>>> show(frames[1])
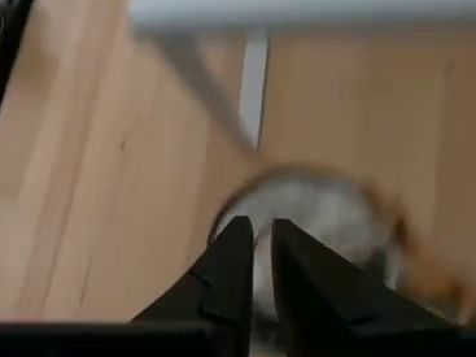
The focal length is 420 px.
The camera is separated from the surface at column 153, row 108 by 299 mm.
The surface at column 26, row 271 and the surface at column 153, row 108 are 147 mm apart.
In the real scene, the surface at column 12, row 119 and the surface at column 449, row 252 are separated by 324 mm, point to point.
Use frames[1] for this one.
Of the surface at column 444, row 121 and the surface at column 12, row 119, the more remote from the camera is the surface at column 12, row 119.
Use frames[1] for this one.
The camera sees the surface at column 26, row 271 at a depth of 294 mm.
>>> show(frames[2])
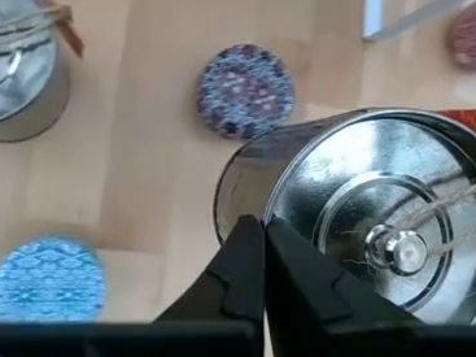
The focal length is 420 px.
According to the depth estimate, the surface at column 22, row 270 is 228 mm from the camera.
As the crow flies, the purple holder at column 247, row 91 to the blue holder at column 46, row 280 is 163 mm.
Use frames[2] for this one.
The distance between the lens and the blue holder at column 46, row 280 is 232 mm.
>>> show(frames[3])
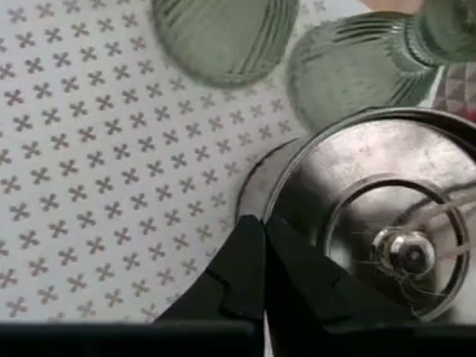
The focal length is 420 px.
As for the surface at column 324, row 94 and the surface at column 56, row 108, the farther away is the surface at column 324, row 94.
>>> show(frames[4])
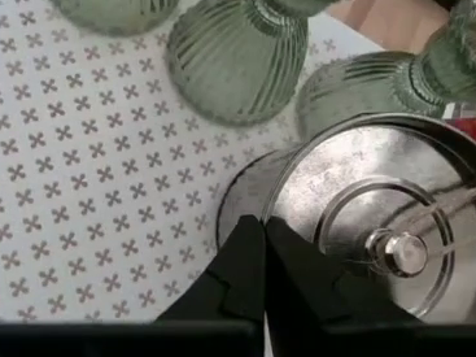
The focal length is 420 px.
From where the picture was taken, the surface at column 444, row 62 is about 156 mm away.
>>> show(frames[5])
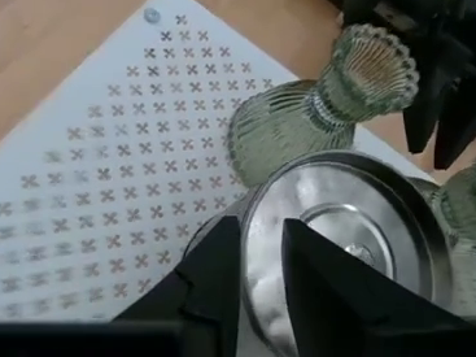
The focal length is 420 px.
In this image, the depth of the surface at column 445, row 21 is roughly 290 mm.
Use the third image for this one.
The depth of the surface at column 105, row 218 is 173 mm.
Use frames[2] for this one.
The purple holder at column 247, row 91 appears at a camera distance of 266 mm.
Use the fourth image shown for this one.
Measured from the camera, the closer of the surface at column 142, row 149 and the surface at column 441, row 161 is the surface at column 441, row 161.
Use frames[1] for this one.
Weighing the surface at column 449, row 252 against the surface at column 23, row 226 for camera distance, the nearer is the surface at column 449, row 252.
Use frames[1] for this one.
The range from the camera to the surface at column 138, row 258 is 276 mm.
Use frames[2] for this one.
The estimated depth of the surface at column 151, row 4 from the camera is 287 mm.
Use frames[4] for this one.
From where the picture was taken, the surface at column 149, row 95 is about 197 mm away.
